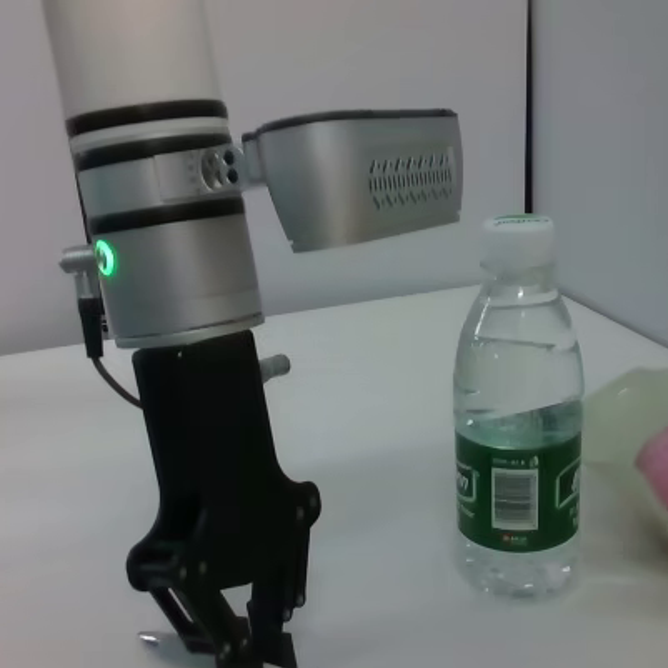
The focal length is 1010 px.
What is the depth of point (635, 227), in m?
0.821
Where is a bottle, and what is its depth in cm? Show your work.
Pixel: (520, 382)
Opposite edges: (518, 215), (518, 597)
Apparent size = 597 - 215 = 382 px
Actual size ≈ 18.2 cm
Distance from the camera = focal length × actual size / apparent size = 1010 × 18.2 / 382 = 48.1 cm
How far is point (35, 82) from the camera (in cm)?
81.3
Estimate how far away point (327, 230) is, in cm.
35.2
